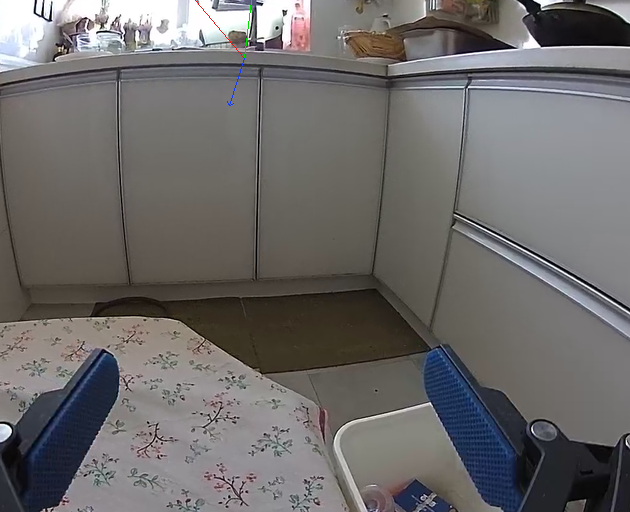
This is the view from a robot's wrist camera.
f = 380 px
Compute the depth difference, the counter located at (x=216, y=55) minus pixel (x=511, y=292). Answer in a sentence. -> From the viewpoint, the counter located at (x=216, y=55) is farther than pixel (x=511, y=292) by approximately 22.7 cm.
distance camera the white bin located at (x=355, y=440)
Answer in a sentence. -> The estimated depth of the white bin located at (x=355, y=440) from the camera is 43.2 cm.
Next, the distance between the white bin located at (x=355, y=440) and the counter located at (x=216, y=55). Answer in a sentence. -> The segment joining the white bin located at (x=355, y=440) and the counter located at (x=216, y=55) has a length of 96.9 cm.
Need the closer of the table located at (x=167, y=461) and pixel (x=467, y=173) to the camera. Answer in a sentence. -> Depth-wise, of the table located at (x=167, y=461) and pixel (x=467, y=173), the nearer is the table located at (x=167, y=461).
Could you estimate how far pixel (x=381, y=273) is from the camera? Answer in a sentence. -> The estimated depth of pixel (x=381, y=273) from the camera is 126.6 cm.
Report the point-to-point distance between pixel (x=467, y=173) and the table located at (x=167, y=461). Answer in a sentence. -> A string stretched from pixel (x=467, y=173) to the table located at (x=167, y=461) would measure 79.7 cm.
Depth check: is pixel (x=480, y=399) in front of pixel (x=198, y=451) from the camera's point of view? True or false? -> True
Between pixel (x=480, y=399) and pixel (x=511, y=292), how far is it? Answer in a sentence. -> The actual distance between pixel (x=511, y=292) and pixel (x=480, y=399) is close to 70.1 cm.
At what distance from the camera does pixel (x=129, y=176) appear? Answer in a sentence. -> Seen from the camera, pixel (x=129, y=176) lies at a depth of 97.8 cm.
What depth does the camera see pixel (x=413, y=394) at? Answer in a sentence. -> Pixel (x=413, y=394) has a depth from the camera of 87.0 cm.
